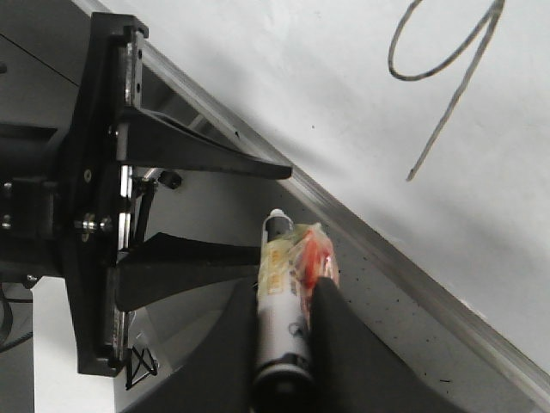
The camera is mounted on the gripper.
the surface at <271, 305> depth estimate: 4 in
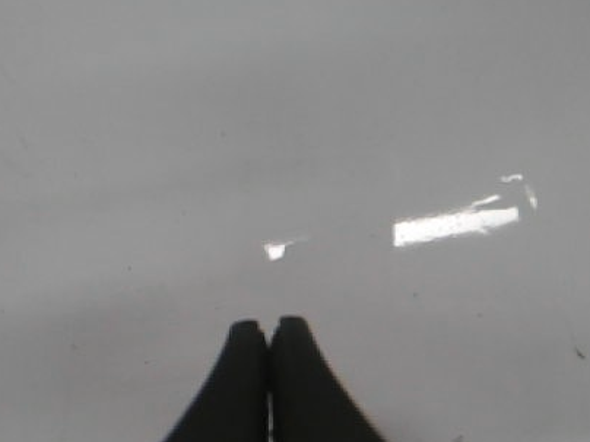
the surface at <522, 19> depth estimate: 8 in
